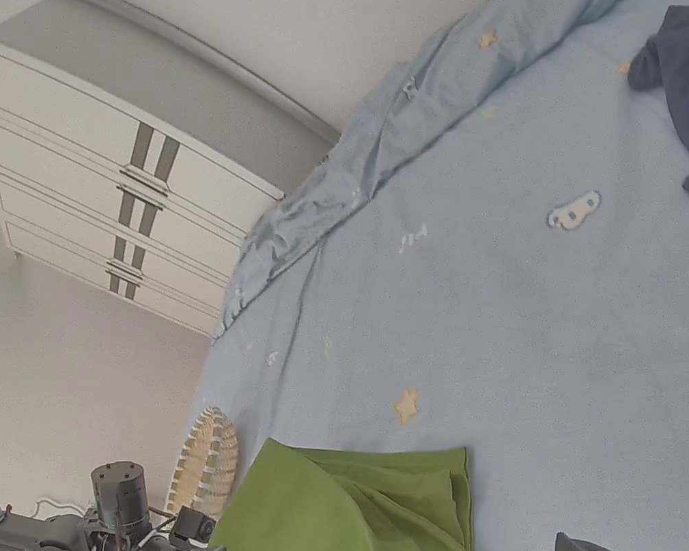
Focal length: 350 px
The camera sees point x=673, y=478 at a depth of 4.6 inches.
The camera sees point x=230, y=274 at a depth of 78.7 inches.
The camera sees point x=197, y=187 at a depth of 60.9 inches.
The camera sees point x=484, y=417 at a depth of 9.6 inches.
